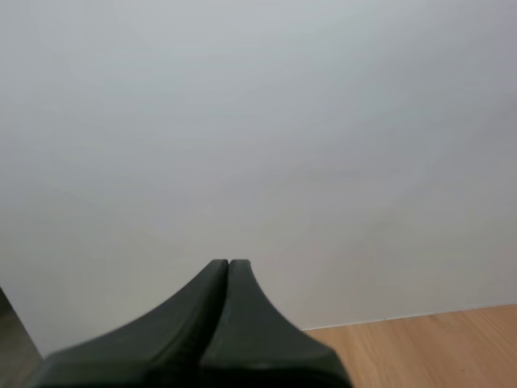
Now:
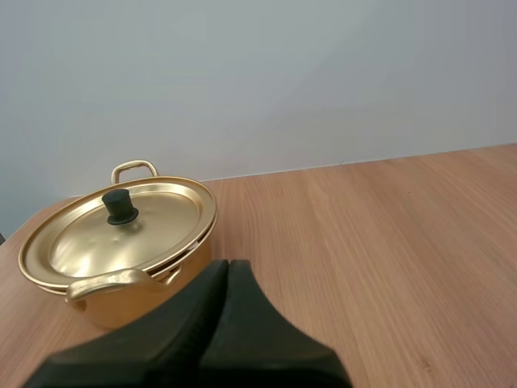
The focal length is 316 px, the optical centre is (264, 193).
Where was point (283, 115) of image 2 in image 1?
[328, 279]
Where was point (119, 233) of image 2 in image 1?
out of view
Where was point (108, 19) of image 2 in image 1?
[173, 212]
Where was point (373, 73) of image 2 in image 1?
[412, 242]
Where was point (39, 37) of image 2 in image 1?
[115, 227]
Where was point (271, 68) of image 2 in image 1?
[315, 243]
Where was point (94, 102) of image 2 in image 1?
[156, 273]
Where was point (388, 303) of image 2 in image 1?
out of view
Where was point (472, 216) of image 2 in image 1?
out of view
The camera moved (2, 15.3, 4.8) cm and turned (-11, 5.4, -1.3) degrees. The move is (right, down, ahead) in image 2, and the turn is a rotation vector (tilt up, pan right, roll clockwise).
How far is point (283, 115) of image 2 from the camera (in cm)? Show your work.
Same point in image 1: (328, 279)
Lens distortion: small
Without the rotation = (328, 279) rotated by (11, -5.4, 1.3) degrees = (295, 217)
Parallax in y = 217 − 115 = 102 px
Pixels from centre = 217 − 193 = 24 px
Depth = (focal length × move down − pixels from centre × move ahead) ÷ parallax = (316 × 15.3 − 24 × 4.8) ÷ 102 = (4834.8 − 115.2) ÷ 102 = 4719.6 ÷ 102 = 46.3 cm
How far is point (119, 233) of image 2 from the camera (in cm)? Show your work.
Same point in image 1: out of view, so can't triangulate
Depth ≈ 26.8 cm
